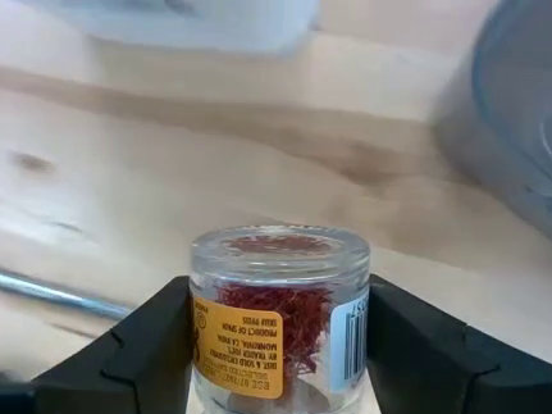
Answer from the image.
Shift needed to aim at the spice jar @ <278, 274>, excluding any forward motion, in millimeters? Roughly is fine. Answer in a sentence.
Move 4 millimeters left and 19 millimeters up.

